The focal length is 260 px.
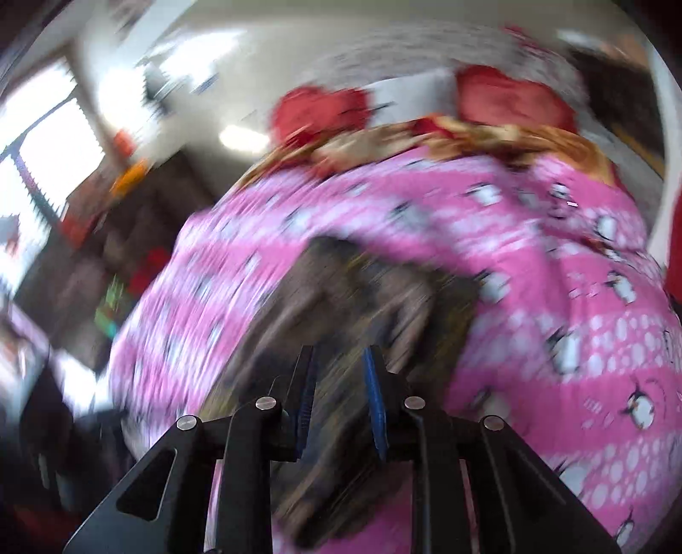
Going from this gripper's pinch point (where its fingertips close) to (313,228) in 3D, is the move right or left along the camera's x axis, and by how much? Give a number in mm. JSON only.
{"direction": "left", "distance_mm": 44}

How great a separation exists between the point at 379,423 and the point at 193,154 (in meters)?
2.157

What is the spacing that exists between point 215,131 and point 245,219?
1438 millimetres

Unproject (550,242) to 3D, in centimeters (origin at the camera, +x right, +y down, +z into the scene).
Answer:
(24.1, -5.1, 23.1)

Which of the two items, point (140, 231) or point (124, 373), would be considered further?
point (140, 231)

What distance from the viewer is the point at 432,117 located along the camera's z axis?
43.1cm

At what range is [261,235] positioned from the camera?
453 mm

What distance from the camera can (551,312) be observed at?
19.9cm

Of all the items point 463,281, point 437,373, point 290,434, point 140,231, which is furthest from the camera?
point 140,231

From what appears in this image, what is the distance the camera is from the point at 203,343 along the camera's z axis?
36.4cm

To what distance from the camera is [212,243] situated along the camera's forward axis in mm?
527

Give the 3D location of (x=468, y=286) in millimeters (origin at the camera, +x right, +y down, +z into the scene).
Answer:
(130, 0, 247)

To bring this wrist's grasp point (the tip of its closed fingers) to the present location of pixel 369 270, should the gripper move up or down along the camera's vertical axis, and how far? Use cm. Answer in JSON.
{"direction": "up", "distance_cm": 5.4}

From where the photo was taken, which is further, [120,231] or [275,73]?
[120,231]

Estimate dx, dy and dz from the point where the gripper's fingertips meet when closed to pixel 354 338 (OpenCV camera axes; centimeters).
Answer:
(1.1, 1.4, 11.9)

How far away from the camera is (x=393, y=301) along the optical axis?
26.2cm

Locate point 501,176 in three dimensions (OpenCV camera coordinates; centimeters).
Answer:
(23.5, -16.1, 30.9)

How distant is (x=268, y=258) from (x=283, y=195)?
0.456 ft

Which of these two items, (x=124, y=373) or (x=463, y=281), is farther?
(x=124, y=373)

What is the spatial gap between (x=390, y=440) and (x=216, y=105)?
1851 mm

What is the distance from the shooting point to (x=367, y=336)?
24.6cm

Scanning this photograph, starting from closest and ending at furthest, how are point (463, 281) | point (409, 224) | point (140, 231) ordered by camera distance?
1. point (463, 281)
2. point (409, 224)
3. point (140, 231)

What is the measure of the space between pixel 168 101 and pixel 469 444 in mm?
2210

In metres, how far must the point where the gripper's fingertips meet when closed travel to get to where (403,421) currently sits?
0.059

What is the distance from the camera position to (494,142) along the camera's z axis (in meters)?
0.384

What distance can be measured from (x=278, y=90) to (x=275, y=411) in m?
1.537

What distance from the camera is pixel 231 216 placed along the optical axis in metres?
0.527
